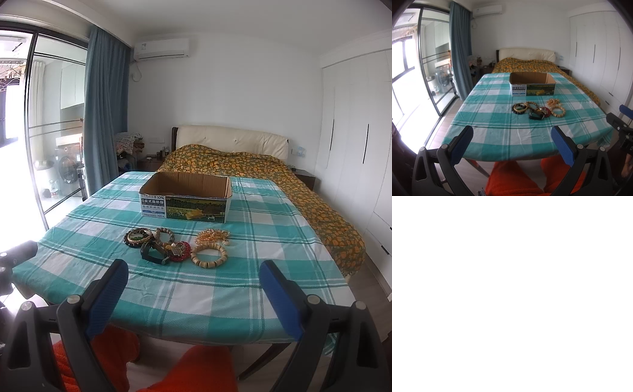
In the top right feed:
[request] Which of the surface at (x=433, y=95) and the green checked cloth at (x=497, y=120) is at the greater distance from the camera? Answer in a sentence.
[reply] The surface at (x=433, y=95), it's more distant.
[request] Which of the surface at (x=538, y=51) and the surface at (x=521, y=152) is at the greater distance from the camera? Answer in a sentence.
[reply] The surface at (x=538, y=51), it's more distant.
[request] Which of the black watch at (x=535, y=116) and the open cardboard box at (x=533, y=86) is at the greater distance from the camera? Answer in a sentence.
[reply] The open cardboard box, it's more distant.
